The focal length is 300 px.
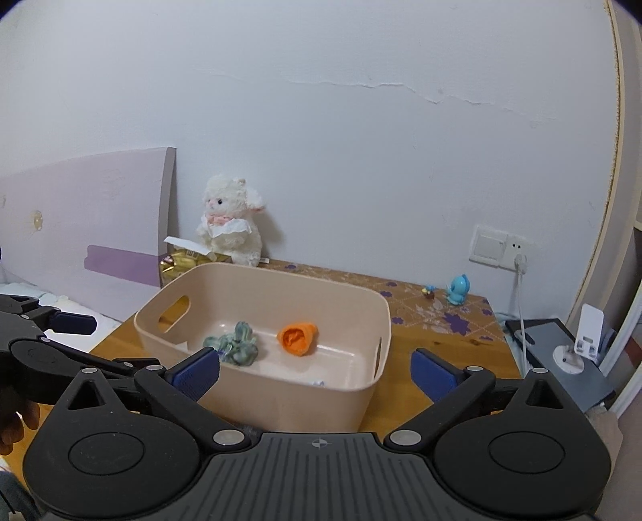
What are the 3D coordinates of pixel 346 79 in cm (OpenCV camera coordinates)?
(5.5, -43.4, 53.7)

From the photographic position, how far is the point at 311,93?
565 millimetres

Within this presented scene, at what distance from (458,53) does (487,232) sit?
42.2cm

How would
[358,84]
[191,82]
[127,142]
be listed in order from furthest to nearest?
[127,142] > [191,82] > [358,84]

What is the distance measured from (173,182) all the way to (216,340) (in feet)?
1.721

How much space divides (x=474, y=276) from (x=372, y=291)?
1.335ft

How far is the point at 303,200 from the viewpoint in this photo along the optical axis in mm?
681

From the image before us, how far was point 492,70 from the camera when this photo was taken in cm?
45.2

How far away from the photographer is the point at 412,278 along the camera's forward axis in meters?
0.710

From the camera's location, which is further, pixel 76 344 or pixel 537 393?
pixel 76 344

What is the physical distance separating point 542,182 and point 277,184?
639 mm

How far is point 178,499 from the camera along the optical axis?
3.6cm

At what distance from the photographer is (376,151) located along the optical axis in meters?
0.599

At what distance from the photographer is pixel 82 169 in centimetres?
69.6

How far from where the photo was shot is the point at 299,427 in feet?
0.937

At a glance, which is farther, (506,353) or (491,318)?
(491,318)

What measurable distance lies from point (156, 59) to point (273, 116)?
42.0 centimetres

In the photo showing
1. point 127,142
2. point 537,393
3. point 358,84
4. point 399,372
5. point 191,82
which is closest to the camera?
point 537,393

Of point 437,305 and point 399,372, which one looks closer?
point 399,372

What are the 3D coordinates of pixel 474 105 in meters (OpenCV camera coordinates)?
(0.333, -0.381, 0.503)

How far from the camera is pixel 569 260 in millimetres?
592

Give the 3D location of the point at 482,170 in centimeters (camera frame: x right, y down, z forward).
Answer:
(36.1, -24.6, 56.4)

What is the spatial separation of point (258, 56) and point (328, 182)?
1.164ft
